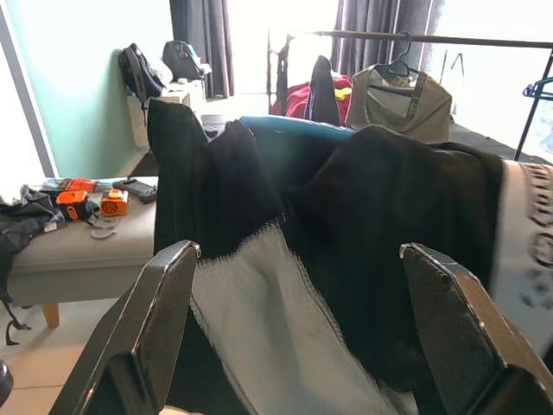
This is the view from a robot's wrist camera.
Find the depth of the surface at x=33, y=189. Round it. 1.08 meters
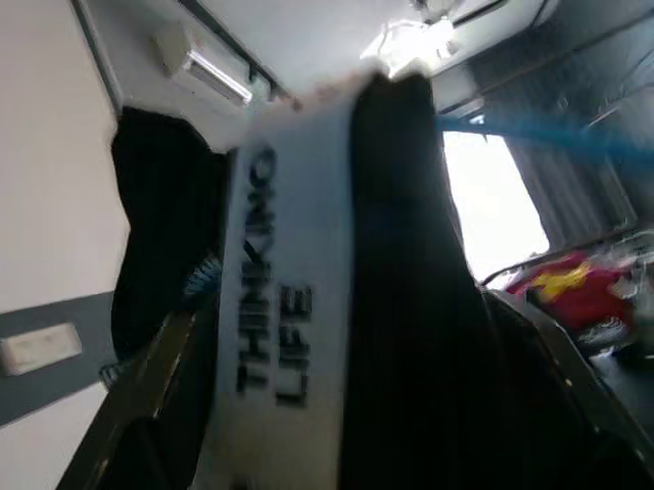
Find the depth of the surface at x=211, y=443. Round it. 0.08 meters
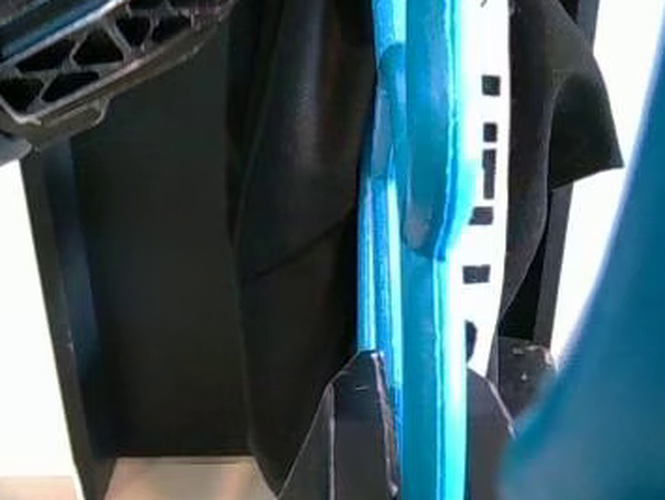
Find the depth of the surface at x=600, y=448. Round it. 0.05 meters
